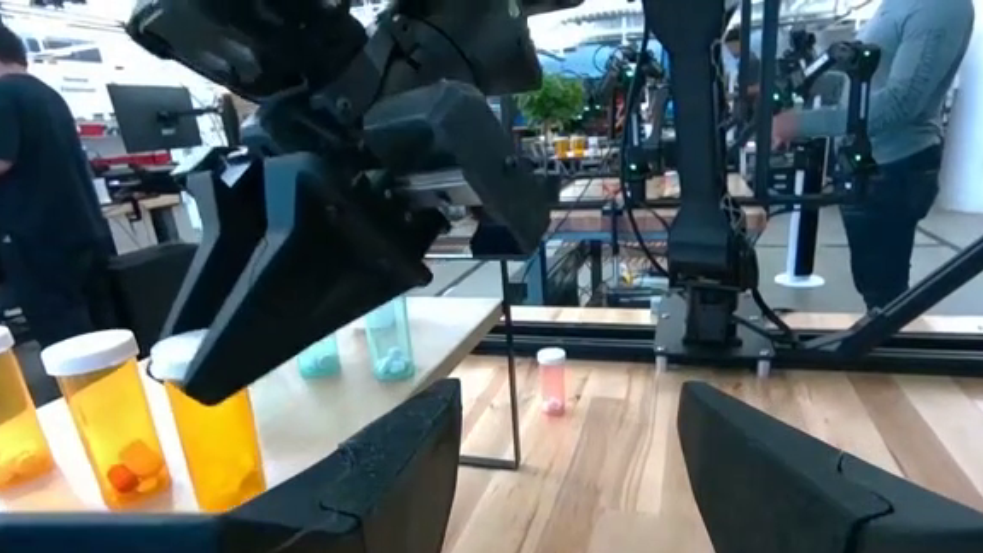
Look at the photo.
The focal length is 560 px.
<question>If you nudge a selection box from the pink bottle seen at (x=552, y=355) to the medicine bottle seen at (x=89, y=360) on this image using arrow keys, do you press right or left?</question>
<answer>left</answer>
<question>If this photo were printed on thin paper and viewed through the back against a light, would the pink bottle seen at (x=552, y=355) appear to the left or right of the medicine bottle seen at (x=89, y=360)?</question>
<answer>left</answer>
